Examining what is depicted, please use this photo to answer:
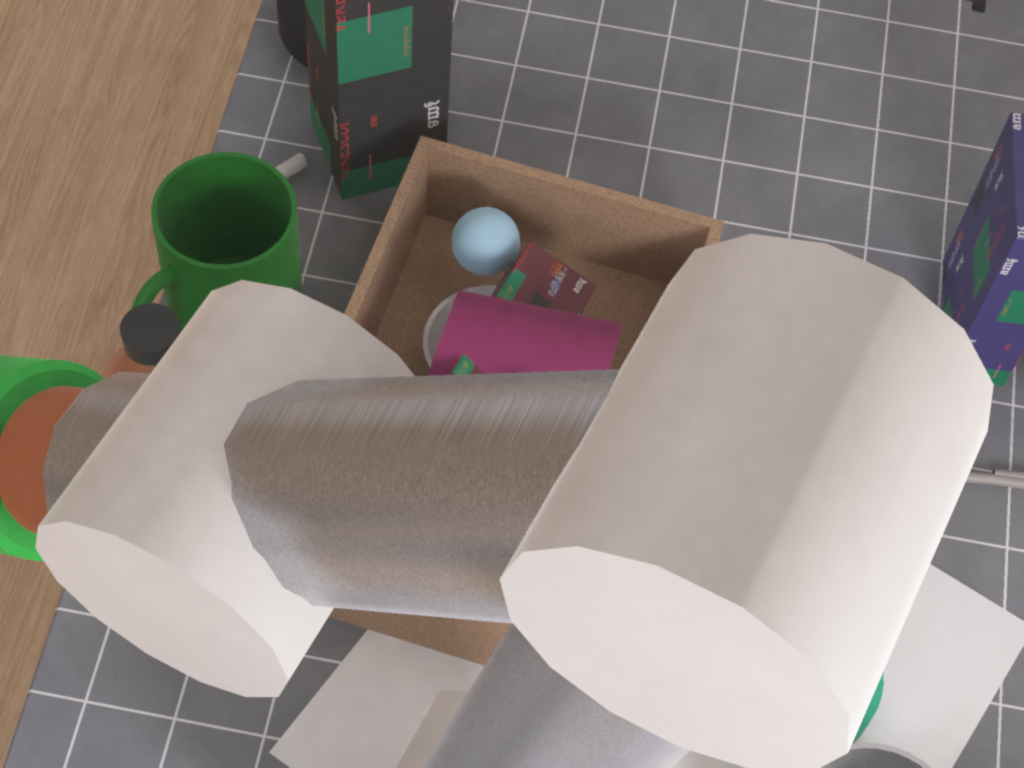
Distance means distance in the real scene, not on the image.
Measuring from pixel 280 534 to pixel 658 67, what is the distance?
77.7cm

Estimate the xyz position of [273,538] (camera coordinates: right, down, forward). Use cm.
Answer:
(-7.9, 5.1, 60.5)

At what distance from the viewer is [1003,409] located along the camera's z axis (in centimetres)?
117.5

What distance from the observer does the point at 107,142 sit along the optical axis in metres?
2.162

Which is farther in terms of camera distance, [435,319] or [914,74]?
[914,74]

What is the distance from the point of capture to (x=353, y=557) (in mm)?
582

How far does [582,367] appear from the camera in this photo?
1.051 m

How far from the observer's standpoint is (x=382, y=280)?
113.9cm

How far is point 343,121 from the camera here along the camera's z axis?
3.800ft

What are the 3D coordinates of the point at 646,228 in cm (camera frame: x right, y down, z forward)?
(8.5, -9.9, 116.1)

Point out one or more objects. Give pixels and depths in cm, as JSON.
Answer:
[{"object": "box", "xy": [992, 259], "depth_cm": 109.7}, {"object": "mug", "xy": [222, 230], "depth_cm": 116.8}]

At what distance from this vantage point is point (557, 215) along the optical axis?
1178 millimetres

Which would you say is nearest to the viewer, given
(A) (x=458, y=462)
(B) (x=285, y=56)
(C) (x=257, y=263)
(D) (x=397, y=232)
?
(A) (x=458, y=462)

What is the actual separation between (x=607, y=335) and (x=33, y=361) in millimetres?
404

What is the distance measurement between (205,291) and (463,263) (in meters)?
0.162

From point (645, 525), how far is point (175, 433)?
0.221 meters

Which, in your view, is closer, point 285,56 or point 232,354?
point 232,354

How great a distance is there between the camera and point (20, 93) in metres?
2.192
